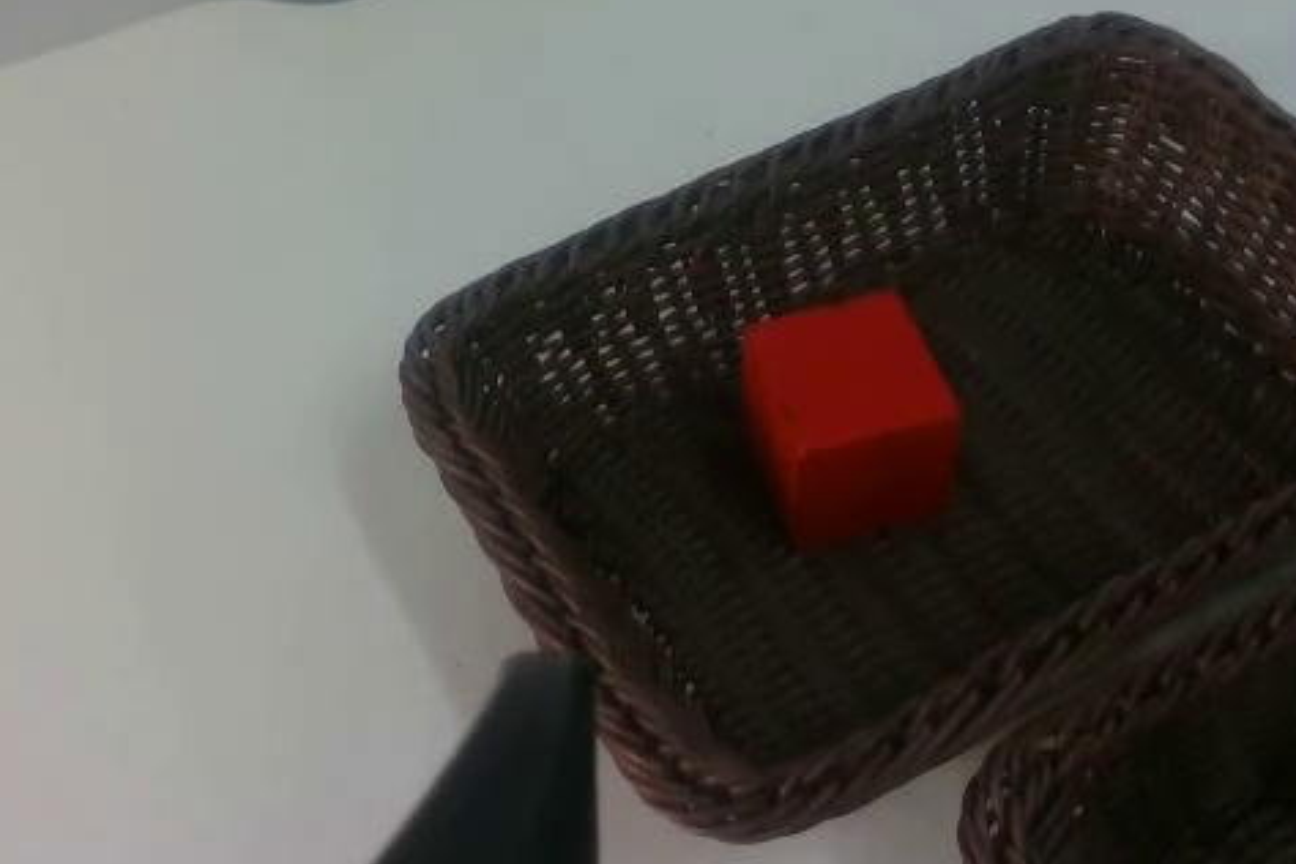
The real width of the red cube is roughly 5.6 centimetres.
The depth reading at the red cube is 47.2 centimetres.
